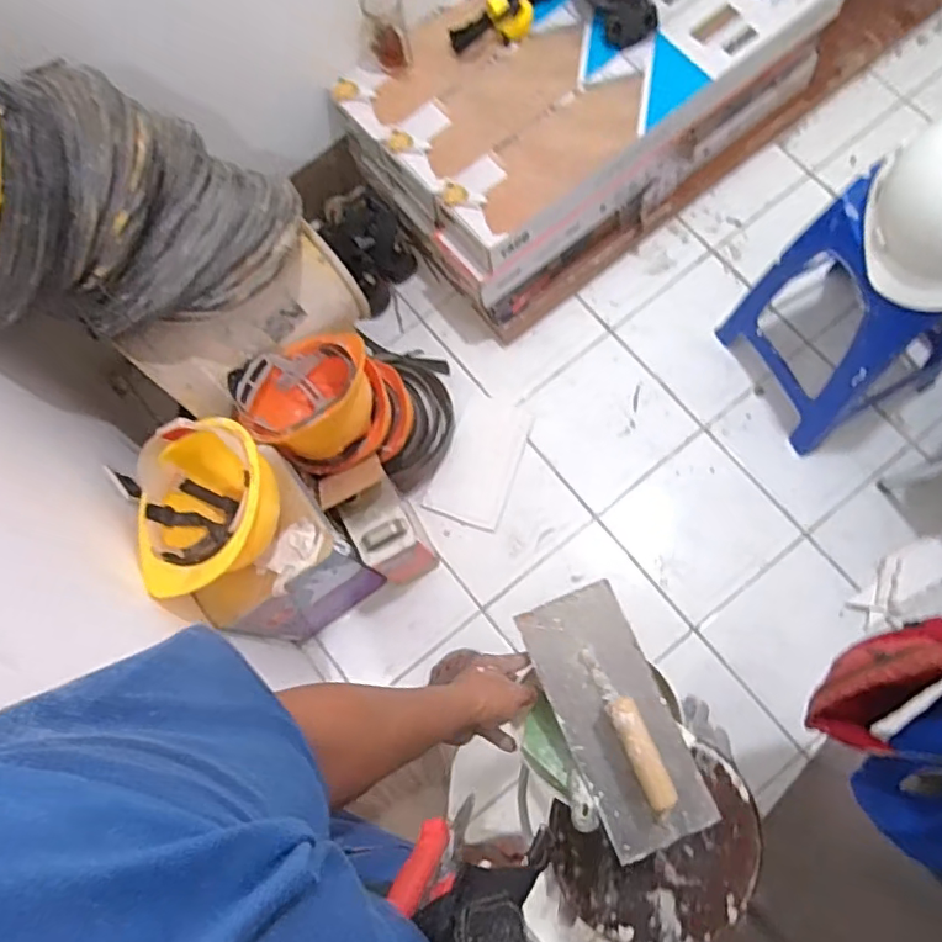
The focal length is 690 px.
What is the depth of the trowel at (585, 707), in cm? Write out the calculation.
Endpoints: (559, 597), (671, 845)
Real size ≈ 26.7 cm
Apparent size = sqrt((671 - 559)^2 + (845 - 597)^2) = 272 px
Distance = focal length * real size / apparent size = 690 * 26.7 / 272 = 67.7 cm
